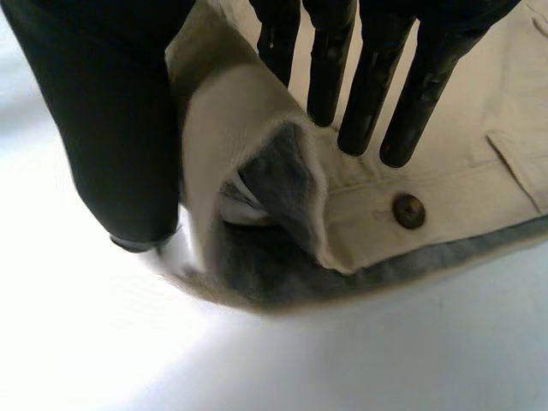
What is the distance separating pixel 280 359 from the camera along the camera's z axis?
18.4 cm

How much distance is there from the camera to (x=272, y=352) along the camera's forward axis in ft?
0.606

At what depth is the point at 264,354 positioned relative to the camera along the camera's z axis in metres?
0.184
